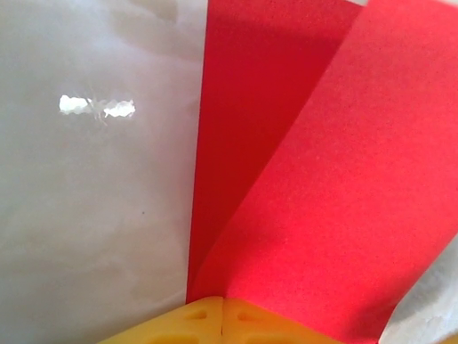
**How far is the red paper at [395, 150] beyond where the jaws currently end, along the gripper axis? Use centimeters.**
Around 3.2 centimeters.

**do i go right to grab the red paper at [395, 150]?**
Yes.

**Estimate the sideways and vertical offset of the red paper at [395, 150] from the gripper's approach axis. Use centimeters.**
Right 5.3 centimeters, up 3.5 centimeters.

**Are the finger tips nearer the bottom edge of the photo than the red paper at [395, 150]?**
Yes.

